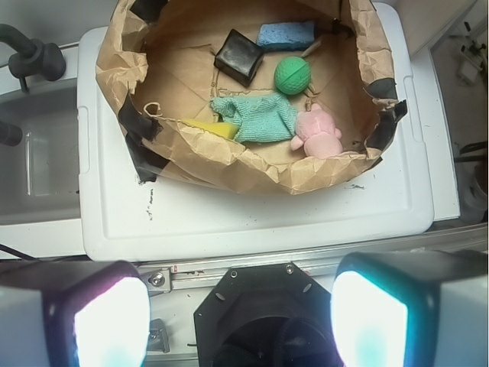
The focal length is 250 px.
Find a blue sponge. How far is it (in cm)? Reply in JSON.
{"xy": [279, 36], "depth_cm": 29.8}
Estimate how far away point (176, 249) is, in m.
0.291
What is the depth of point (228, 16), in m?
0.298
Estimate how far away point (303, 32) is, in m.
0.299
